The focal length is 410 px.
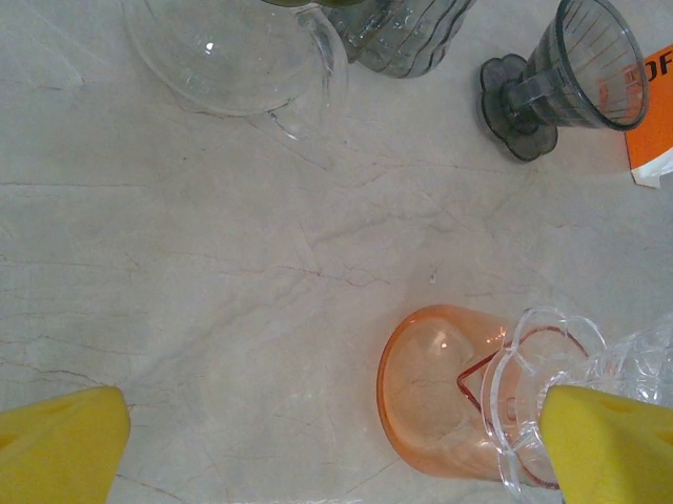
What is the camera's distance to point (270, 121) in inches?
9.85

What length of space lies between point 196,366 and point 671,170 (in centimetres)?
52.1

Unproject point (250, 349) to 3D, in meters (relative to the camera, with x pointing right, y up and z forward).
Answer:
(-0.043, -0.052, 0.222)

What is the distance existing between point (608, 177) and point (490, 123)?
182 millimetres

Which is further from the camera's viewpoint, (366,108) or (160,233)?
(366,108)

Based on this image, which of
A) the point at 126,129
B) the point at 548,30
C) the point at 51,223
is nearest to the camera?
the point at 51,223

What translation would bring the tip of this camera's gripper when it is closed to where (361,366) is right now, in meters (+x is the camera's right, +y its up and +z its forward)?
(0.018, -0.034, 0.158)

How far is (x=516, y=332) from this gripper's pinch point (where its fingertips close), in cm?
12.7

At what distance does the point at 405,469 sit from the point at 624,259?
12.38 inches

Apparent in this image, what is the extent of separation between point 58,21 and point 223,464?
0.779 feet

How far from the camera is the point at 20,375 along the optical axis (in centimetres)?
17.5

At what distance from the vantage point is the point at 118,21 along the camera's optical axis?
0.715 ft

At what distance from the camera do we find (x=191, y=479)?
19.8cm

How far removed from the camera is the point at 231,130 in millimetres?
238

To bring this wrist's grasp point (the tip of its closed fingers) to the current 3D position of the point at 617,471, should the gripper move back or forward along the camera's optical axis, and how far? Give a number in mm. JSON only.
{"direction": "back", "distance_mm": 23}

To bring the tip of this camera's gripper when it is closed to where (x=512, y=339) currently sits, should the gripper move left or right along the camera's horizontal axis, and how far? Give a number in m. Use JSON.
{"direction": "right", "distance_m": 0.082}

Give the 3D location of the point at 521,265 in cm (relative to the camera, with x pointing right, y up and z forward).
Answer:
(15.4, -1.0, 33.2)

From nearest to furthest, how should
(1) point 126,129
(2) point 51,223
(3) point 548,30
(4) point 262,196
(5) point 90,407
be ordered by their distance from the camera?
1. (5) point 90,407
2. (2) point 51,223
3. (1) point 126,129
4. (4) point 262,196
5. (3) point 548,30

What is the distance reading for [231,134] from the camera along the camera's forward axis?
237 millimetres

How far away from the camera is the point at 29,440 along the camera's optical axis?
66mm

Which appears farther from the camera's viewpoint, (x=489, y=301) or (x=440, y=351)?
(x=489, y=301)

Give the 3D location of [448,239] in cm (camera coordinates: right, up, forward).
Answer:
(8.6, 1.0, 30.1)

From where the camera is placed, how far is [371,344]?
0.257 m

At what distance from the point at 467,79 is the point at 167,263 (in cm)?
27.9

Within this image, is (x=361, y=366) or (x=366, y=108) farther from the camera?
(x=366, y=108)

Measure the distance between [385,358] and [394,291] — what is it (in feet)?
0.145

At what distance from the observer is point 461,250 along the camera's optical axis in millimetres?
305
